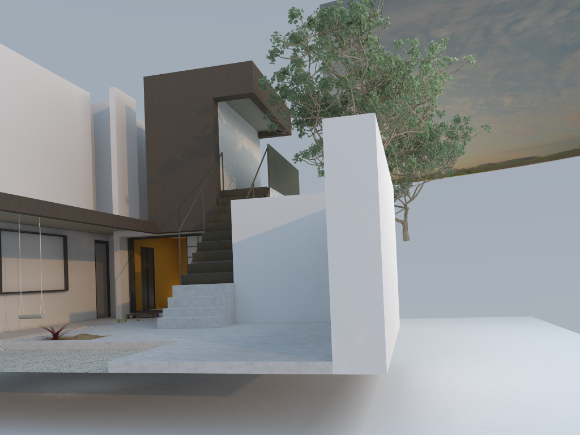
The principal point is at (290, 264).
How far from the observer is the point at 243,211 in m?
9.07

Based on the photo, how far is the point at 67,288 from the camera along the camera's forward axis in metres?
11.5

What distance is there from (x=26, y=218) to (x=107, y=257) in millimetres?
3863

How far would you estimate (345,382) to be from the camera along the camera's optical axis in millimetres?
7240

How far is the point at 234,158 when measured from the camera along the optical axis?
1283 centimetres

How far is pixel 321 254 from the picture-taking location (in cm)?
871

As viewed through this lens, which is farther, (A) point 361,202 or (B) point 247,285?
(B) point 247,285

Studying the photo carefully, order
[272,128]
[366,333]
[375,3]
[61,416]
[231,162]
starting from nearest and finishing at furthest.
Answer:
[366,333], [61,416], [272,128], [231,162], [375,3]

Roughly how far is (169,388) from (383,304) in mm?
4098

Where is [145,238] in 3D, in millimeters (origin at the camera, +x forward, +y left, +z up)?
(12738, 3672, 663)

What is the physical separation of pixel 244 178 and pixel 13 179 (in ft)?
18.1

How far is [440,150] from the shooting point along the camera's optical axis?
50.5 feet

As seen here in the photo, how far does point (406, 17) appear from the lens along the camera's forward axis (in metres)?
21.9

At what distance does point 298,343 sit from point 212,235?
507 centimetres

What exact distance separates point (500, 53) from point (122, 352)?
19.4 m

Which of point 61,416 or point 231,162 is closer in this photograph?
point 61,416

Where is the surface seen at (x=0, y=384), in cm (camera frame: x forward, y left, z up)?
(813, 470, -194)

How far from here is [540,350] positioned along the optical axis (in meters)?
9.27

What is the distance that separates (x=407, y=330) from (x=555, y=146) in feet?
34.1

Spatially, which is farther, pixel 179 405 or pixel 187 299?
pixel 187 299

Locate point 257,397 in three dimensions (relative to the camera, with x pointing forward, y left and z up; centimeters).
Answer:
(652, 42, -173)

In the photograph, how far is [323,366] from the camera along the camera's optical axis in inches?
181

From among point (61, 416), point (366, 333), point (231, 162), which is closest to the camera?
point (366, 333)
